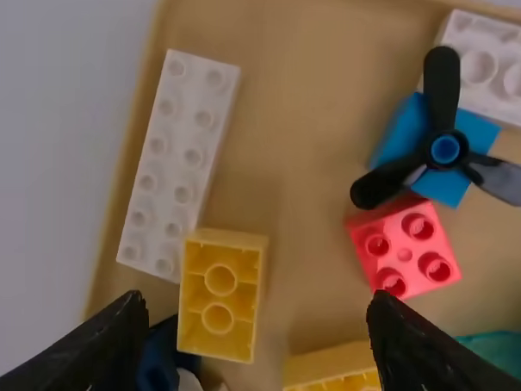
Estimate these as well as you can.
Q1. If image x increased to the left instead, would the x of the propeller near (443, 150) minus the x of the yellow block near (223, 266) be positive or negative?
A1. Negative

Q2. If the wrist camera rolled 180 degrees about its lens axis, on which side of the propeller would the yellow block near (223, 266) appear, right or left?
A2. Right

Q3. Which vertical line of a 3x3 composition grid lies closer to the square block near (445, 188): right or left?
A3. Right

